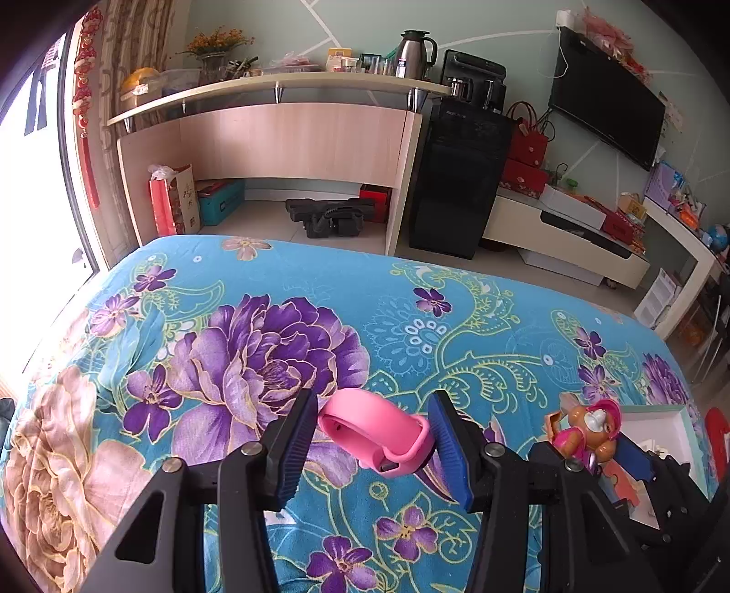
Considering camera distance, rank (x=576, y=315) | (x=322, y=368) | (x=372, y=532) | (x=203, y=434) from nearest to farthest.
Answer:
(x=372, y=532)
(x=203, y=434)
(x=322, y=368)
(x=576, y=315)

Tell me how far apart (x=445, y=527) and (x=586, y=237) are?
158.3 cm

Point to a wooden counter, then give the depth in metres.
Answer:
[292,137], 1.068 metres

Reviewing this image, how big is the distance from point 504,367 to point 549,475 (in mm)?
218

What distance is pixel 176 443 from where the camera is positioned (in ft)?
0.547

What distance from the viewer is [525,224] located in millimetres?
1128

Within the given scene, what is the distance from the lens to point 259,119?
99.4 cm

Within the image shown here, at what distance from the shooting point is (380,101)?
3.586 ft

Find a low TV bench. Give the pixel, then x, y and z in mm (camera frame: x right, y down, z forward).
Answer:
(561, 246), at (989, -390, 1169)

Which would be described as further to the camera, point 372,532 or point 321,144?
point 321,144

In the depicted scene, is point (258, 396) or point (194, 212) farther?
point (194, 212)

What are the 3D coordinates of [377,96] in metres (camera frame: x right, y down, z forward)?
(0.036, -1.139, 1.074)

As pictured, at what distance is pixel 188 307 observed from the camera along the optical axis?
268 millimetres

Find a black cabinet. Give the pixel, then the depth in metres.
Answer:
(461, 182), 1.024 metres

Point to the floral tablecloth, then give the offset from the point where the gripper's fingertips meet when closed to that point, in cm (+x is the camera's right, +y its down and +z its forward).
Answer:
[255, 337], offset (-11.1, -1.9, 12.4)

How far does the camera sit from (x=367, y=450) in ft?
0.374

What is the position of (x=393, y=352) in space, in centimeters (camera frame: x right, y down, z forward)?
(2.2, 2.9, 26.3)

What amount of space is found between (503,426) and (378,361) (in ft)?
0.431

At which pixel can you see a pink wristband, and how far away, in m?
(374, 431), 0.099 m

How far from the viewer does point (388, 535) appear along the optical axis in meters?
0.150

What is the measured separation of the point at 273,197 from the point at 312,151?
0.450 m

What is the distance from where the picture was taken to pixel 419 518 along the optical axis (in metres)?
0.161
